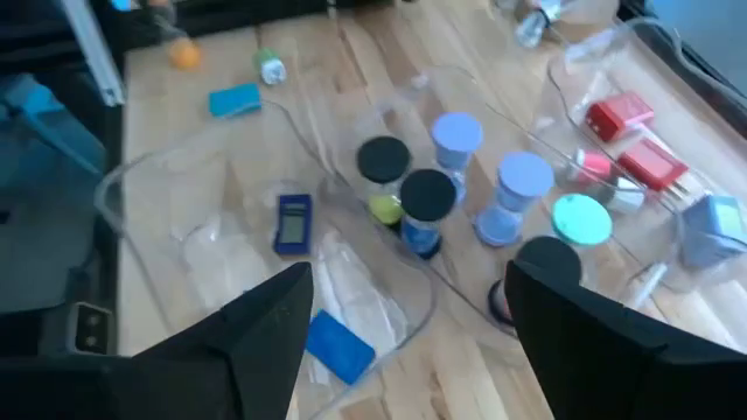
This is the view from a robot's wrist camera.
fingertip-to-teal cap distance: 230mm
